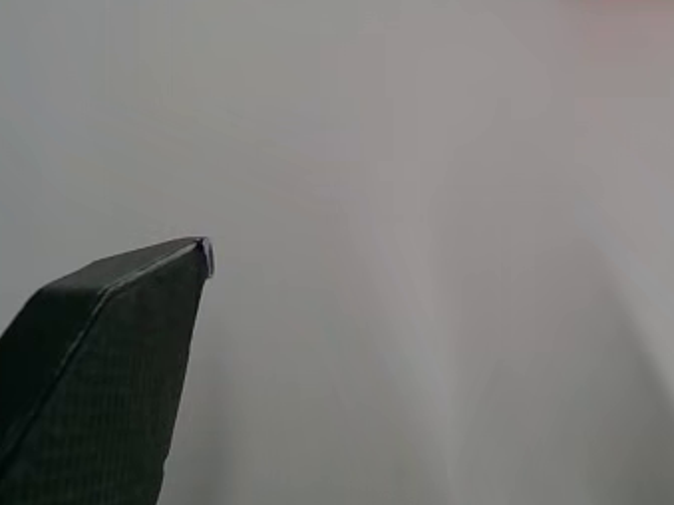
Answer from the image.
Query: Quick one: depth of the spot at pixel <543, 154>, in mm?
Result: Close to 152 mm.
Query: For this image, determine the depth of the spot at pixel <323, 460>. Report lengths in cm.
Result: It's roughly 13.1 cm from the lens.
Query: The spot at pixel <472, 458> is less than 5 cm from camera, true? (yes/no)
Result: no
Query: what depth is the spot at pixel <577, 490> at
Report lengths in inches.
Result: 4.8 in, roughly.
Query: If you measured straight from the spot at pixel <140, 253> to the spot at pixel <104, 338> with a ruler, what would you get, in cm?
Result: Approximately 2.3 cm.
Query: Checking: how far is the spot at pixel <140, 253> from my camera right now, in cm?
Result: Estimated at 9.6 cm.
